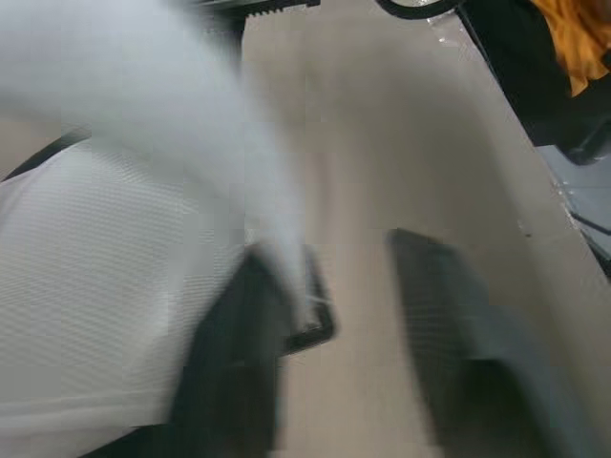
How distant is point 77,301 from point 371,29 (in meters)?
0.252

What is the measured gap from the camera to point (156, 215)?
106 millimetres

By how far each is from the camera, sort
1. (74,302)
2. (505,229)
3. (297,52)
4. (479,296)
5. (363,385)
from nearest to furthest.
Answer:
(479,296)
(74,302)
(363,385)
(505,229)
(297,52)

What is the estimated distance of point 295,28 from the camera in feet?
0.839

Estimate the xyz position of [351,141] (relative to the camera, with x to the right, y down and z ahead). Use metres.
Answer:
(0.022, -0.044, 0.199)

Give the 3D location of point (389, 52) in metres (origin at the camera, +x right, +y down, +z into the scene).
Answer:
(0.053, -0.115, 0.249)

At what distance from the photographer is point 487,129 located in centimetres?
21.4

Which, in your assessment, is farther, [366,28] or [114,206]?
[366,28]

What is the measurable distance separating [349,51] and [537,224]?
0.155 meters

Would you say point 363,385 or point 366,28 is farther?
point 366,28

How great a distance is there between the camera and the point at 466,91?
232 mm

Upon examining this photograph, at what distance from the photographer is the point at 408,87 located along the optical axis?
9.04 inches

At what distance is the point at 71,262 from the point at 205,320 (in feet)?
0.202

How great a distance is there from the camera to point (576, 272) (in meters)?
0.165

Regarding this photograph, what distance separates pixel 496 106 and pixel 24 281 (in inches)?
9.59

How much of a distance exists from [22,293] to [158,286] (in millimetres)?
39

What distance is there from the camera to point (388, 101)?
0.722 ft

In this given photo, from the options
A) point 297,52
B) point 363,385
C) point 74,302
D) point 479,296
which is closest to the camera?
point 479,296

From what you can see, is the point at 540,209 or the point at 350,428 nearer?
the point at 350,428

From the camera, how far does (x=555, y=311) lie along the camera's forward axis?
15.3 cm

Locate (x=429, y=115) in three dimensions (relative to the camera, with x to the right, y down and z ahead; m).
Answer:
(0.068, -0.063, 0.216)

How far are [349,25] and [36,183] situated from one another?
0.737 ft

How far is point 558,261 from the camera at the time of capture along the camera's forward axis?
6.58 inches
